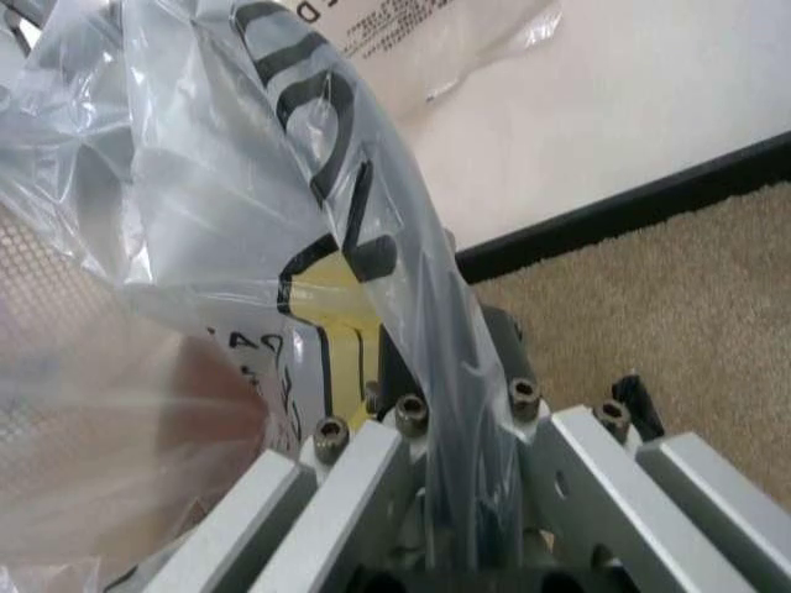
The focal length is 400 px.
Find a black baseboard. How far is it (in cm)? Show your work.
Location: (759, 166)
Endpoints: (622, 193), (634, 229)
Apparent span = √((634 - 622)² + (229 - 193)²) = 38 px
Real span ≈ 4.3 cm
Depth = focal length × real span / apparent span = 400 × 4.3 / 38 = 45.3 cm
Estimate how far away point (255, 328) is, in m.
0.151
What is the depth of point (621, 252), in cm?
48.9
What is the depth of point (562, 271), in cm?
51.8
